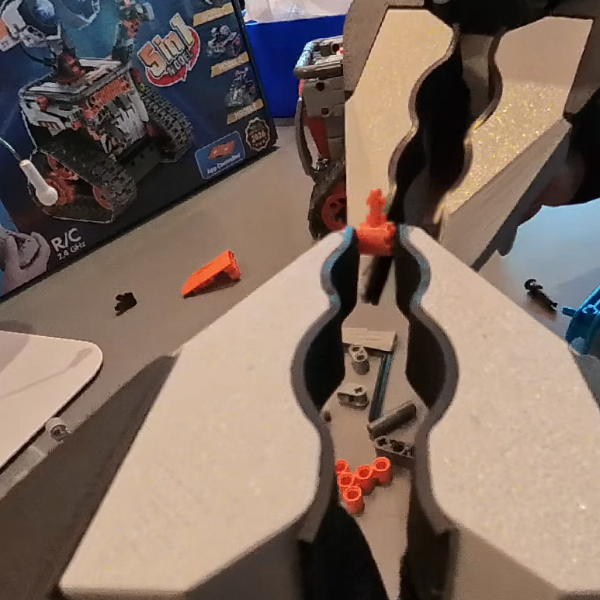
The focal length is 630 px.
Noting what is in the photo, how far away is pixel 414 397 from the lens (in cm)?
29.8

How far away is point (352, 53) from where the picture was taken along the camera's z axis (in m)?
0.196

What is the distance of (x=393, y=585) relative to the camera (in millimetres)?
223

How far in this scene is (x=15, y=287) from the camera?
487mm

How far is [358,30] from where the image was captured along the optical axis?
201 millimetres

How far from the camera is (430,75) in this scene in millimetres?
183

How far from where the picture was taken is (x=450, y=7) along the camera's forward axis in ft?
0.649

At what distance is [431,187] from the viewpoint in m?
0.205
